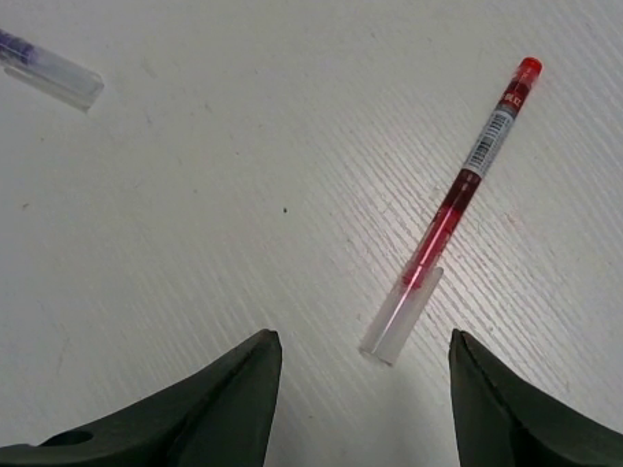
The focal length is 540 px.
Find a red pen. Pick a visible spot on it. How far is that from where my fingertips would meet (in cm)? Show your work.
Where the fingertips would meet: at (363, 344), depth ≈ 14.9 cm
Red pen: at (388, 334), depth ≈ 21.4 cm
Forward = object depth - fingertip depth = 21.4 - 14.9 = 6.5 cm
Right of the fingertips ≈ 0.7 cm
Down from the fingertips ≈ 0.3 cm
Straight-line distance = √(forward² + right² + down²) = √(6.5² + 0.7² + 0.3²) = 6.5 cm
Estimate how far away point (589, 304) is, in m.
0.216
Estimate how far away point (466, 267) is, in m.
0.218
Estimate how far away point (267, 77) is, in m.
0.232
